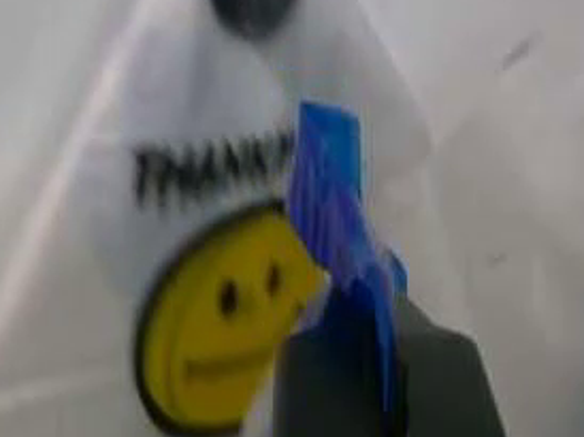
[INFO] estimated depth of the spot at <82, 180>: 14.5 in
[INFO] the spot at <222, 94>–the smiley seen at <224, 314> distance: 3.8 in
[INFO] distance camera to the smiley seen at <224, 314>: 16.4 in
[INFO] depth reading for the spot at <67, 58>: 15.0 in
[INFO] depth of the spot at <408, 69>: 20.3 in
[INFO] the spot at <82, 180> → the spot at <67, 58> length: 2.0 in
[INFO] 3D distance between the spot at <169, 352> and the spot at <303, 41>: 6.4 in
